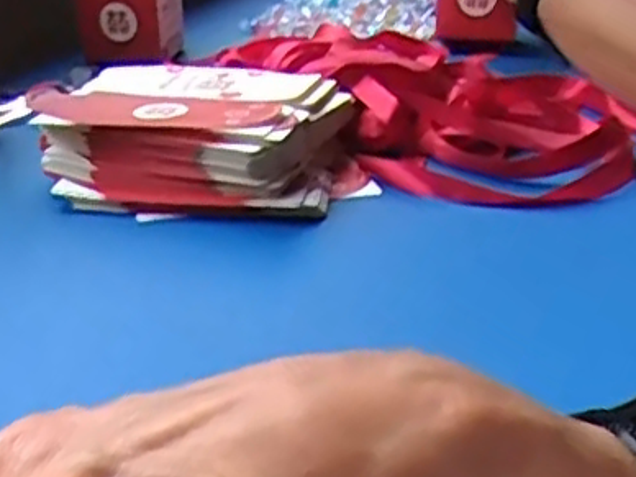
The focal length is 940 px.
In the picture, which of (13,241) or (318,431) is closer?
(318,431)

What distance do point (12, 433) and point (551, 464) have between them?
4.16 inches

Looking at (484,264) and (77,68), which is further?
(77,68)

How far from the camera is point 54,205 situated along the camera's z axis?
615 millimetres

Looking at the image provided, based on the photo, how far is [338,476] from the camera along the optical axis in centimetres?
16.0

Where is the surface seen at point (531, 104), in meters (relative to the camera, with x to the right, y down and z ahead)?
(0.165, -0.104, 0.725)

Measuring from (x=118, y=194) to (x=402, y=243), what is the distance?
0.191 metres

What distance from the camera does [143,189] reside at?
2.004 feet

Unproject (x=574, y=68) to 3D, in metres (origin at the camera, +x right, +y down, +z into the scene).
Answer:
(0.216, -0.143, 0.793)

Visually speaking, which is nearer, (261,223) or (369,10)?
(261,223)

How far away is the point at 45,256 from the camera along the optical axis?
612 mm

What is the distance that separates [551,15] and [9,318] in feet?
1.589

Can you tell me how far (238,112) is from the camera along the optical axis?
629 millimetres

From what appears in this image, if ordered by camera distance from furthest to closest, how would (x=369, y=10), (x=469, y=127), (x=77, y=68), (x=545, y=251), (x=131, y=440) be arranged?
1. (x=369, y=10)
2. (x=77, y=68)
3. (x=469, y=127)
4. (x=545, y=251)
5. (x=131, y=440)

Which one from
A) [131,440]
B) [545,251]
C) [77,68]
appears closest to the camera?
[131,440]

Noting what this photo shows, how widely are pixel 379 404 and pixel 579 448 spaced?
0.177 feet

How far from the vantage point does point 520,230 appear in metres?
0.605

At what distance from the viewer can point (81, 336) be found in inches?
24.68

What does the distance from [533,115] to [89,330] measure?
1.196 feet

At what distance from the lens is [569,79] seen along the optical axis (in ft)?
2.651

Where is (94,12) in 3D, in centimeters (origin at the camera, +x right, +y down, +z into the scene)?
(-22.0, -22.3, 91.5)

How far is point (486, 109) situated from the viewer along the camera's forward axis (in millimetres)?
727

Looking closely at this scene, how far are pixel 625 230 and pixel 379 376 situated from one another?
0.444 metres
